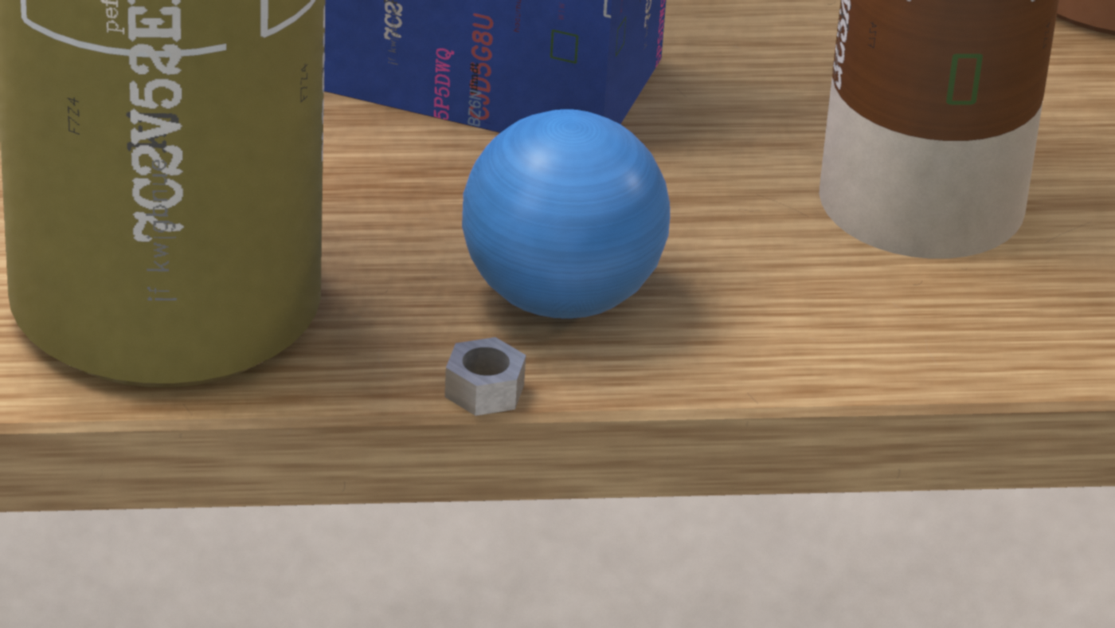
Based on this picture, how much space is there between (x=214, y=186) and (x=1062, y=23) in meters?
0.331

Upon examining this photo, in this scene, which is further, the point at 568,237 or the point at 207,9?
the point at 568,237

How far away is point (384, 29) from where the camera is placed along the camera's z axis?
103.3 centimetres

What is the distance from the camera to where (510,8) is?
1014 millimetres

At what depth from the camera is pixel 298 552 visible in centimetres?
224.5

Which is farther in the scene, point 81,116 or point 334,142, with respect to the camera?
point 334,142

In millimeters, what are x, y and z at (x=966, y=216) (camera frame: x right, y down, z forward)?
(115, -27, 993)

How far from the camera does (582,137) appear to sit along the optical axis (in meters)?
0.939

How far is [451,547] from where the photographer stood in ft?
7.405

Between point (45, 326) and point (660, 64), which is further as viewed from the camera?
point (660, 64)

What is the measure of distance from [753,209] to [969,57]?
0.088m

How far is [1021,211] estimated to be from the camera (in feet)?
3.317

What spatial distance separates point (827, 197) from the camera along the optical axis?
3.324 feet

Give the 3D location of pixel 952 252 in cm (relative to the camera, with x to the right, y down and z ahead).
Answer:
(11.2, -1.8, 100.0)

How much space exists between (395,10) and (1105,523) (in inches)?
53.68

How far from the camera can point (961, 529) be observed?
2297 mm

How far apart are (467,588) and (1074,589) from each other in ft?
1.275

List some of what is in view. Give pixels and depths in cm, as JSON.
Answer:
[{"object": "nut", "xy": [485, 376], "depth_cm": 92.8}]
